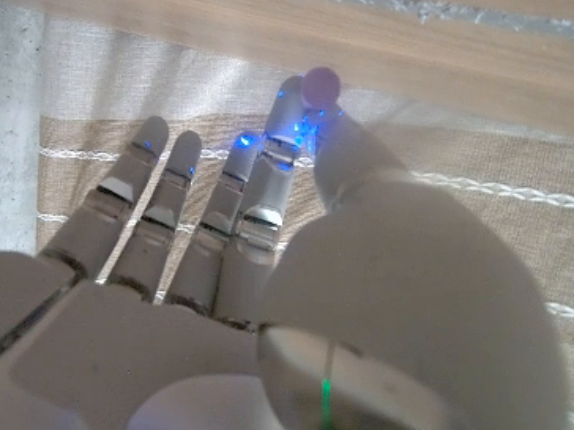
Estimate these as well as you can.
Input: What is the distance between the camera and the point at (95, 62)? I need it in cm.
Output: 46.6 cm or so.
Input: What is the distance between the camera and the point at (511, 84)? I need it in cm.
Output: 28.8 cm or so.
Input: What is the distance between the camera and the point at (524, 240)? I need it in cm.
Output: 45.7 cm or so.
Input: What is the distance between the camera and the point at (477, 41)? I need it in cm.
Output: 21.8 cm or so.
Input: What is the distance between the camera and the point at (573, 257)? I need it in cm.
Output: 45.3 cm or so.
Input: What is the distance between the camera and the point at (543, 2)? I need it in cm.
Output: 16.3 cm or so.
